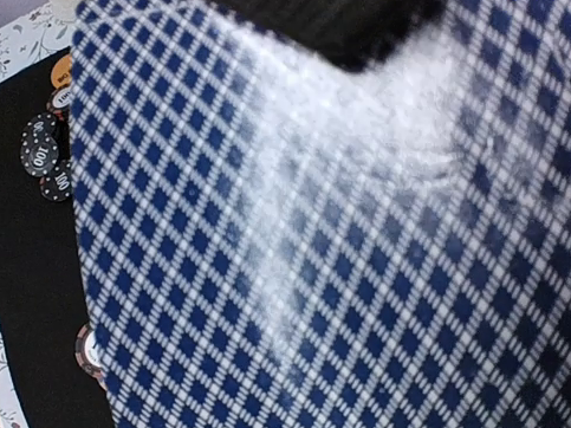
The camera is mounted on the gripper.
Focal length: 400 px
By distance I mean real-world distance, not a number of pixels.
[INFO] est. distance pixel (x=482, y=26) to pixel (x=13, y=169): 39.5cm
[INFO] camera range to pixel (x=482, y=26): 3.4cm
[INFO] pixel (x=23, y=24) or pixel (x=169, y=194) nearer camera: Pixel (x=169, y=194)
[INFO] Distance (pixel (x=17, y=387), pixel (x=23, y=24)): 44.9cm
